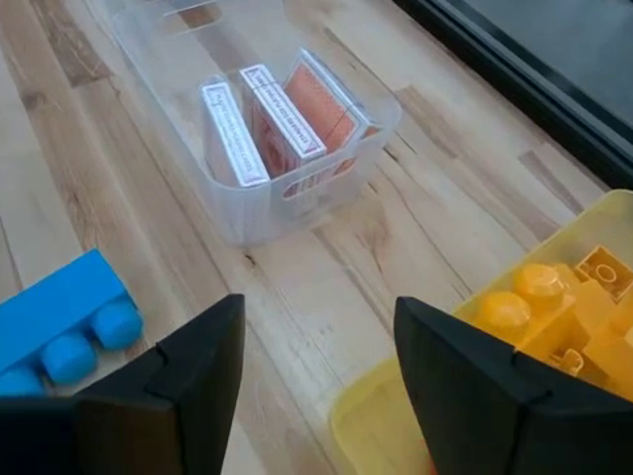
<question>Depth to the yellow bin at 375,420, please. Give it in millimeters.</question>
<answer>264 mm</answer>
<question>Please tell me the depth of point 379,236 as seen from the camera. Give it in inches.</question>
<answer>13.2 in</answer>
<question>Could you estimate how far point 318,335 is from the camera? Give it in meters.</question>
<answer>0.287 m</answer>
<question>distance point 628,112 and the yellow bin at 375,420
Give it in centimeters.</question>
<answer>207.6 cm</answer>
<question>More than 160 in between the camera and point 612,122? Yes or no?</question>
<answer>no</answer>
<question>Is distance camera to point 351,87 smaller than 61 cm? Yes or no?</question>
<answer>yes</answer>
